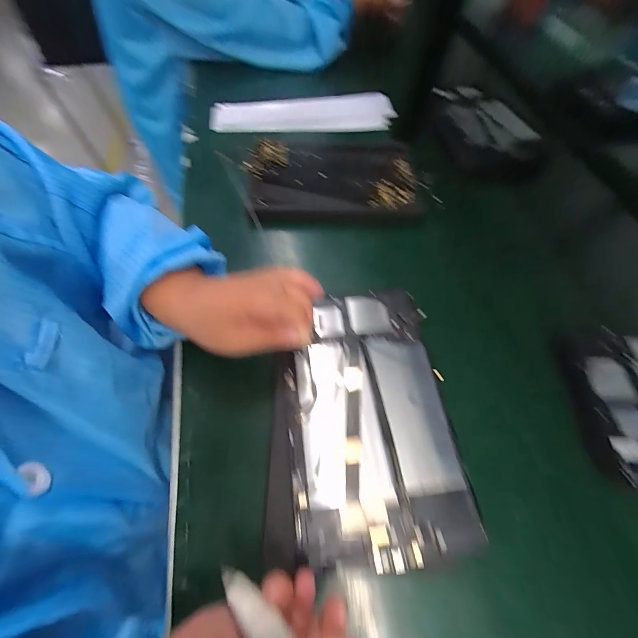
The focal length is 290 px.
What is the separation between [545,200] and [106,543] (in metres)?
0.947

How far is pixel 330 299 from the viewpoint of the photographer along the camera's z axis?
12.90 inches

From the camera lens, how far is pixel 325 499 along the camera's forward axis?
0.239m

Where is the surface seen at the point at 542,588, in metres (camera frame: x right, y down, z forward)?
(0.255, 0.308, 0.334)

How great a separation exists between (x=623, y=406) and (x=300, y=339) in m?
0.329

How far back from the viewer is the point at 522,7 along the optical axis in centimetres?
89.2

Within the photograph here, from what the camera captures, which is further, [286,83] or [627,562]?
[286,83]

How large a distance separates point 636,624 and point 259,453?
41.0cm

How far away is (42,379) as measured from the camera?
0.586 feet

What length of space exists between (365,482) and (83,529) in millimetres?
212

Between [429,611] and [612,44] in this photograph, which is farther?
[612,44]

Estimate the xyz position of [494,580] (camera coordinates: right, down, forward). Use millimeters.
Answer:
(212, 317, 353)

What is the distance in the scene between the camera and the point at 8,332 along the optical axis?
17.0 centimetres

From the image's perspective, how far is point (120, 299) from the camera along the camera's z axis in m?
0.234

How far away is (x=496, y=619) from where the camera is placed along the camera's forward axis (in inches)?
12.92

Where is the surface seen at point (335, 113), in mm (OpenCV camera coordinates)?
(31, -369, 525)

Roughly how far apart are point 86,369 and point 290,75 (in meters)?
0.686

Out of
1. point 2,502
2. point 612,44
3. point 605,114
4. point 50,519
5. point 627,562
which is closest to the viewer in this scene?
point 2,502

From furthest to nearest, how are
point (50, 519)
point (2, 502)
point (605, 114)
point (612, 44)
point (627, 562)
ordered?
point (612, 44) > point (605, 114) > point (627, 562) > point (50, 519) > point (2, 502)

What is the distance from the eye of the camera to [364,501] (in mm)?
239

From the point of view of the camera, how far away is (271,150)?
455mm

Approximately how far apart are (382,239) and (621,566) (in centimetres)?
46.8

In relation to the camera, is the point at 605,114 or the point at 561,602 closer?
the point at 561,602
